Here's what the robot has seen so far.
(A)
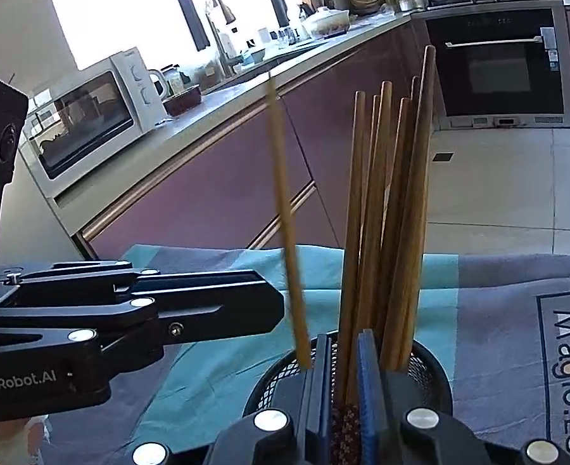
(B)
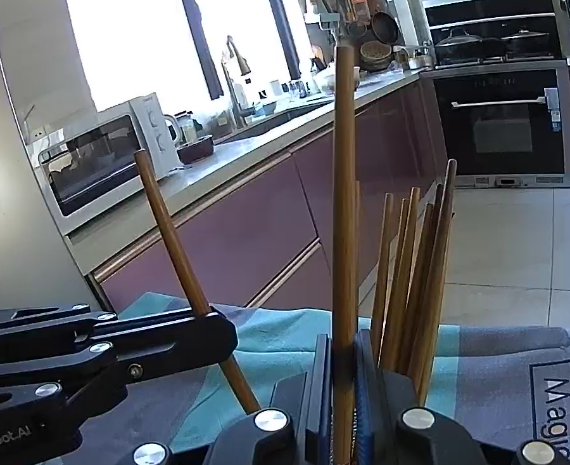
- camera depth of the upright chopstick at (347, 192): 11.1 centimeters.
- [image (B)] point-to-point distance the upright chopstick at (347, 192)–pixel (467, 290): 155.1 centimeters.
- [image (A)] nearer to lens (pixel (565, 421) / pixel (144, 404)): Pixel (565, 421).
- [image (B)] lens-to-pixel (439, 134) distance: 224.9 centimeters.
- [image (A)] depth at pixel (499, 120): 204.5 centimeters.
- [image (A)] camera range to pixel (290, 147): 117.7 centimeters.
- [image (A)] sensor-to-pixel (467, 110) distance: 213.1 centimeters.
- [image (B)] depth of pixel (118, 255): 76.0 centimeters.
